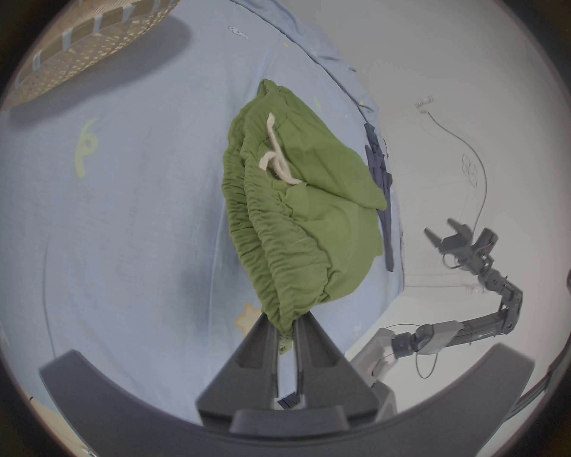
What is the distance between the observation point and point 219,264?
12.7 centimetres

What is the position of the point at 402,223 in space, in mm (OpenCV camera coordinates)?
(758, -33, 856)

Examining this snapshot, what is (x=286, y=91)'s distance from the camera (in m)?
0.199

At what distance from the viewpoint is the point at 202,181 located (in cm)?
12.4

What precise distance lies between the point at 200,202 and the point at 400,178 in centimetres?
121.1

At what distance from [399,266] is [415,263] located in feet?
0.434

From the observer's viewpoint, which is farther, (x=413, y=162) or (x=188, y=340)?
(x=413, y=162)

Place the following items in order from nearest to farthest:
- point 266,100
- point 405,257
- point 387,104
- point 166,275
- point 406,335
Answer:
point 166,275, point 266,100, point 406,335, point 405,257, point 387,104

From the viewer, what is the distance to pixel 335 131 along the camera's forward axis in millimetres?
340

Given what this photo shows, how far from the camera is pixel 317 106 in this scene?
29.7 cm

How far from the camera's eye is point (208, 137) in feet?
0.422

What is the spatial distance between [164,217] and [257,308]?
0.393 feet

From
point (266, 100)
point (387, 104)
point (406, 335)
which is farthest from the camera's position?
point (387, 104)

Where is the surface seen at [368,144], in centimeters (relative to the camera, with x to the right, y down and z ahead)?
(38.0, -38.5, 59.8)

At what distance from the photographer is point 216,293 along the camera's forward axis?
12.2cm

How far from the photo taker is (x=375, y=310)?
0.417 m

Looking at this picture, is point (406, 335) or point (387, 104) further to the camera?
point (387, 104)

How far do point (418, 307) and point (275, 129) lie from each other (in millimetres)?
1051

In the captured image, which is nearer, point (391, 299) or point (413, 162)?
point (391, 299)

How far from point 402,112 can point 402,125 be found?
140 millimetres

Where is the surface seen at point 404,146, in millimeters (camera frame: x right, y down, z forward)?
(879, -602, 876)

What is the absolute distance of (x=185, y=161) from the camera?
0.114 meters

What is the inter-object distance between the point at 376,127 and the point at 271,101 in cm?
86.5
